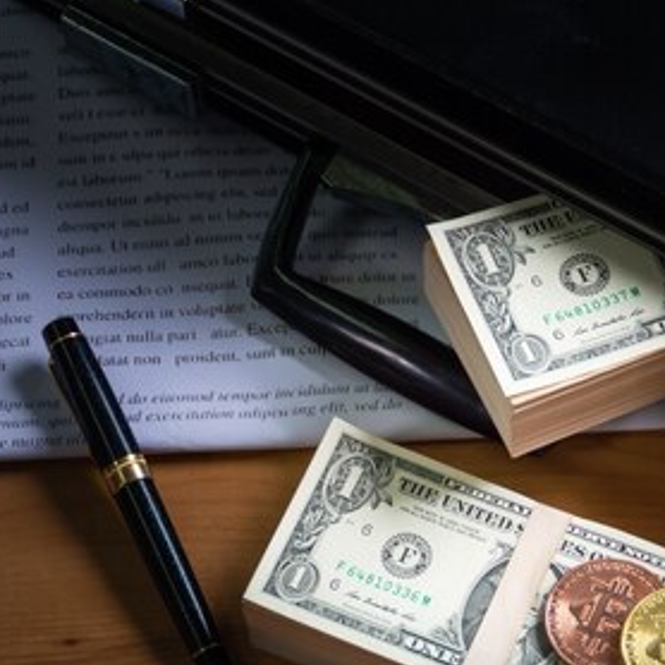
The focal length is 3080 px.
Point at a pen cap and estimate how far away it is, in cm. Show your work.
Pixel: (87, 391)
Edges: (53, 321), (118, 458)
Size in pixels = sqrt((118 - 53)^2 + (458 - 321)^2) = 152 px
Actual size: about 4.8 cm
Depth = focal length * actual size / size in pixels = 3080 * 4.8 / 152 = 97.3 cm
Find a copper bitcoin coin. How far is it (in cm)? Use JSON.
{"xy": [594, 613], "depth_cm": 93.6}
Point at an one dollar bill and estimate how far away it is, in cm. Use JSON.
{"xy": [441, 584], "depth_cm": 94.2}
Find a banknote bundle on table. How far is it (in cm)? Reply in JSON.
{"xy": [577, 319], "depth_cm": 93.5}
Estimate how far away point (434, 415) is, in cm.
99.1
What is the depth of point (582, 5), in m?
0.936
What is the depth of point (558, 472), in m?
0.988
